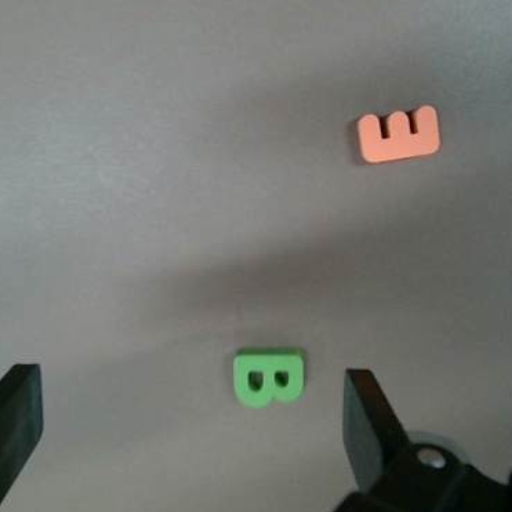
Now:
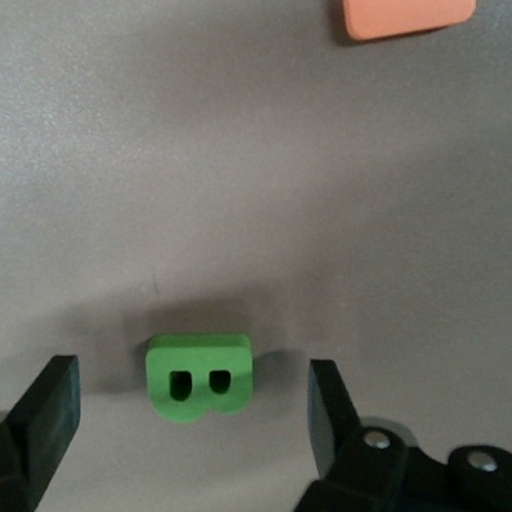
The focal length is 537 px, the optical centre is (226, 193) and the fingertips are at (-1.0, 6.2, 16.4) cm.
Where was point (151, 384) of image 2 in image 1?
[236, 380]
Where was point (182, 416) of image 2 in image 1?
[257, 402]
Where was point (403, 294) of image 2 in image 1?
[403, 323]
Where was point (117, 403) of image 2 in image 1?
[213, 393]
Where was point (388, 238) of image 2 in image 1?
[391, 285]
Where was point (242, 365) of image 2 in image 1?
[296, 368]
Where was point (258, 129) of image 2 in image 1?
[308, 214]
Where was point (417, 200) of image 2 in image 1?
[409, 261]
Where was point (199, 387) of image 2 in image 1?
[268, 383]
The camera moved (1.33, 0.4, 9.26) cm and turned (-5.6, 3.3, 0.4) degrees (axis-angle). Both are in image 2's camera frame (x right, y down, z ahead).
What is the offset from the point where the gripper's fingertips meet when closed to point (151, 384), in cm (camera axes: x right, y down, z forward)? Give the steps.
In image 1: (236, 380)
Lens distortion: small
Without the rotation = (236, 380) rotated by (5.6, -3.3, -0.4) degrees = (206, 323)
Shift in y = 323 - 384 = -61 px
Pixels from centre = 323 - 193 = 130 px
Depth = (focal length * move down - pixels from centre * move ahead) / shift = (537 * 0.4 - 130 * 9.26) / (-61) = (214.8 - 1203.8) / (-61) = -989 / (-61) = 16.2 cm
Right of the camera = (x - centre x) * depth / focal length = (151 - 226) * 16.2 / 537 = -2.3 cm
Down from the camera = (y - centre y) * depth / focal length = (384 - 193) * 16.2 / 537 = 5.8 cm
From the fingertips = (right, down, depth) - fingertips = (-2.3, 5.8, 16.2) - (-1.0, 6.2, 16.4) = (-1.3, -0.4, -0.2) cm
Between the fingers? yes
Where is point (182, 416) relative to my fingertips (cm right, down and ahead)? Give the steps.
In image 1: (257, 402)
Lens distortion: small
Without the rotation = (257, 402) rotated by (5.6, -3.3, -0.4) degrees = (227, 343)
Shift in y = 343 - 416 = -73 px
Pixels from centre = 343 - 193 = 150 px
Depth = (focal length * move down - pixels from centre * move ahead) / shift = (537 * 0.4 - 150 * 9.26) / (-73) = (214.8 - 1389) / (-73) = -1174.2 / (-73) = 16.1 cm
Right of the camera = (x - centre x) * depth / focal length = (182 - 226) * 16.1 / 537 = -1.3 cm
Down from the camera = (y - centre y) * depth / focal length = (416 - 193) * 16.1 / 537 = 6.7 cm
From the fingertips = (right, down, depth) - fingertips = (-1.3, 6.7, 16.1) - (-1.0, 6.2, 16.4) = (-0.3, 0.5, -0.3) cm
Between the fingers? yes
